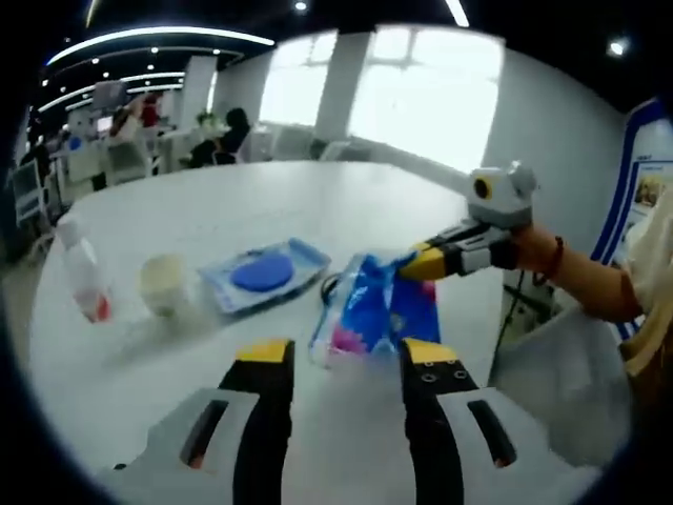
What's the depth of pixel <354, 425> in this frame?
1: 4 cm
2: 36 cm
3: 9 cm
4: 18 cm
4
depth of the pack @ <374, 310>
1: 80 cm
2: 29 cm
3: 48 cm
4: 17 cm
4
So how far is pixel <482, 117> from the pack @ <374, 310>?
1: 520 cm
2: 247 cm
2
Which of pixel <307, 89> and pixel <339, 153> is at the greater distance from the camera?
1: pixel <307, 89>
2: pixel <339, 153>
1
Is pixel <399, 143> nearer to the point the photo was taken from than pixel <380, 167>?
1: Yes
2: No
2
